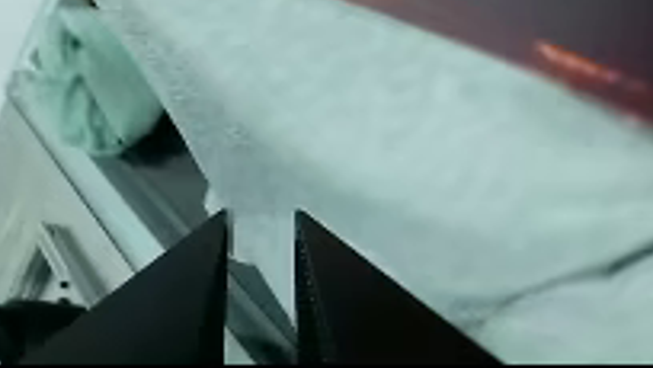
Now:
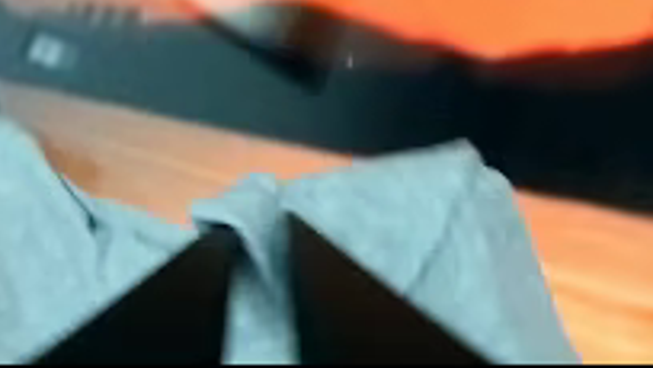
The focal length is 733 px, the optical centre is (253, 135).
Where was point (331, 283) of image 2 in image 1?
on the gripper
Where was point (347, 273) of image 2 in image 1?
on the gripper
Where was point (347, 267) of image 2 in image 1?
on the gripper
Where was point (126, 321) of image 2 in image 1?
on the gripper
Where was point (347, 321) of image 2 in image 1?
on the gripper
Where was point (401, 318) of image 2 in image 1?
on the gripper
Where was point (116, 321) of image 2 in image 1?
on the gripper
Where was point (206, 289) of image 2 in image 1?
on the gripper
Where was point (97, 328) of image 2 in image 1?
on the gripper
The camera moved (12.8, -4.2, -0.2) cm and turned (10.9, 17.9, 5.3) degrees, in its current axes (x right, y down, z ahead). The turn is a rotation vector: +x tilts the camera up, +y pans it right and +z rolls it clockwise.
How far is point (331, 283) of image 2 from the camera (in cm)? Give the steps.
Same point in image 1: it moves with the camera, so can't triangulate
Estimated depth ≈ 15.1 cm
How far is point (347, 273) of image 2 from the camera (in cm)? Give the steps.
Same point in image 1: it moves with the camera, so can't triangulate
Estimated depth ≈ 15.7 cm
